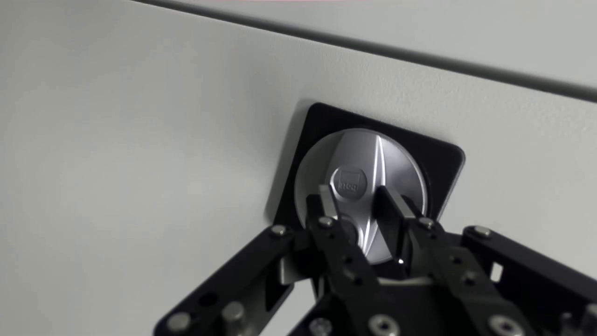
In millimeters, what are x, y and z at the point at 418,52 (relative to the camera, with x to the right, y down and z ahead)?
(67, -62, 172)

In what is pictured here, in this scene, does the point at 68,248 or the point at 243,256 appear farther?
the point at 68,248

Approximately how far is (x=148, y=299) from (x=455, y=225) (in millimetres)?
247

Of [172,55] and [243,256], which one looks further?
[172,55]

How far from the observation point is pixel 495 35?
6.12 inches

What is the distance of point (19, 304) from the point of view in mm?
383

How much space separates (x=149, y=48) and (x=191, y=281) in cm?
19.0

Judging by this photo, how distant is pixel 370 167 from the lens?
168mm

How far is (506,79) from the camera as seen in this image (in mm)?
155

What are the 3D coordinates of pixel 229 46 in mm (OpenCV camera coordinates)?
(-45, -85, 223)

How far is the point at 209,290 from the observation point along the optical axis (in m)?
0.091

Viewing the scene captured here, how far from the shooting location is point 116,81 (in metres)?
0.281

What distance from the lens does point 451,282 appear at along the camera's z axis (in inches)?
3.38

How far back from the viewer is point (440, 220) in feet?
0.544

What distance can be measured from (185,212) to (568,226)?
0.232m

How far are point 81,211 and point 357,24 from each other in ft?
0.992

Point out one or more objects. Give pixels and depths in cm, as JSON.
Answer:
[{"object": "grey cabinet door", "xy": [163, 164], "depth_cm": 25.7}]

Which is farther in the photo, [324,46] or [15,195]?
[15,195]
